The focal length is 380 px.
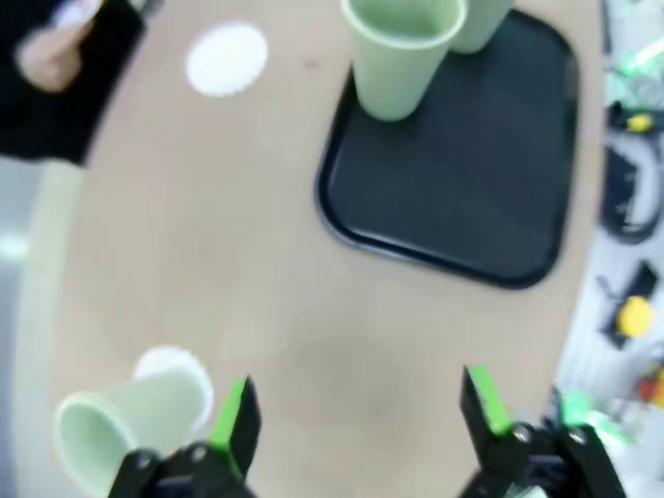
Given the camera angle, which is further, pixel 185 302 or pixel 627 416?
pixel 627 416

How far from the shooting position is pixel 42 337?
52.16 inches

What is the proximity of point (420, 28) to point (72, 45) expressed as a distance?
0.406 metres

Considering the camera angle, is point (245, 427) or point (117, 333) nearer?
point (245, 427)

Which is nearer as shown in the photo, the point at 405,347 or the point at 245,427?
the point at 245,427

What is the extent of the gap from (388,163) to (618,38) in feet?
2.030

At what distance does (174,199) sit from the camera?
385 mm

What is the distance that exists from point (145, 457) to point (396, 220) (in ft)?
1.056

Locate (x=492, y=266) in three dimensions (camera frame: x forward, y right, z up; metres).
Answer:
(0.360, 0.163, -0.011)

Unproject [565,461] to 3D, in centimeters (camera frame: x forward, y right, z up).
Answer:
(7.8, 6.4, -5.6)

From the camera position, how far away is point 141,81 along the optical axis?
0.397m

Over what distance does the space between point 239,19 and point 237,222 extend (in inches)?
10.10

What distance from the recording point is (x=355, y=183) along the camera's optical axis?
0.374 meters

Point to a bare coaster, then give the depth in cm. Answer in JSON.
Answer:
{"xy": [226, 58], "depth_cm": 39.0}

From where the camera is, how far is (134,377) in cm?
38.0

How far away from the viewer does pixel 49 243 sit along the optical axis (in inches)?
53.03

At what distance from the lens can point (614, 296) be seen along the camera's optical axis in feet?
1.588

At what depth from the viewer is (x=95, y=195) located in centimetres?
39.3
